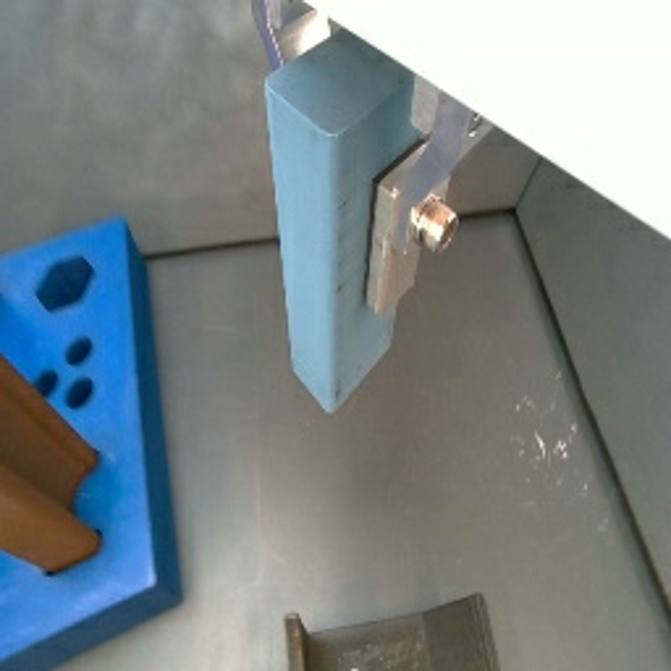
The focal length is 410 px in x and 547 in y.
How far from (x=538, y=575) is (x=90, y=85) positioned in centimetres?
44.9

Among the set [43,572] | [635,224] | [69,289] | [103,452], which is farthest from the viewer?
[69,289]

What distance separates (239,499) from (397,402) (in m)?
0.129

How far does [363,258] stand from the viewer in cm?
14.1

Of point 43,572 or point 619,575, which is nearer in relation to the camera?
point 43,572

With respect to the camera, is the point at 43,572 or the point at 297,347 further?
the point at 43,572

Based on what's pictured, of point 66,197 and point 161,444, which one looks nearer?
point 161,444

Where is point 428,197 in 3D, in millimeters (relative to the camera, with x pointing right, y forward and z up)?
(31, 124, 32)

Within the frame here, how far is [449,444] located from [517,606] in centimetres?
8.8

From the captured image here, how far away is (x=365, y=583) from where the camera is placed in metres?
0.264

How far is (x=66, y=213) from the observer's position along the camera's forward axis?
1.211ft

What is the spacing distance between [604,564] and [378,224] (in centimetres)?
25.4

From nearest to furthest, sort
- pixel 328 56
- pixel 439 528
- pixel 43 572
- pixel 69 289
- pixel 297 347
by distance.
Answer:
pixel 328 56, pixel 297 347, pixel 43 572, pixel 439 528, pixel 69 289

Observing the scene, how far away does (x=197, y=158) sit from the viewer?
0.366 m

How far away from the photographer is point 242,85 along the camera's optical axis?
35.6 centimetres

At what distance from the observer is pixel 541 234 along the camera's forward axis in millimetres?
363

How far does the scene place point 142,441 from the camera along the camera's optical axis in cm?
25.7

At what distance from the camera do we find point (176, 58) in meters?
0.350

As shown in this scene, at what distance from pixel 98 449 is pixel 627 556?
344mm

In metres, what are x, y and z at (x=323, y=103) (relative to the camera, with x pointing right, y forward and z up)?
(-0.001, 0.109, 0.047)

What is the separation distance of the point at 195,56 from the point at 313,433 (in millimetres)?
261

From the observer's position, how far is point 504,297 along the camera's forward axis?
35.7 cm

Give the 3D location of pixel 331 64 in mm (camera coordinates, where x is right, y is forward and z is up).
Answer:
(1, 115, 58)
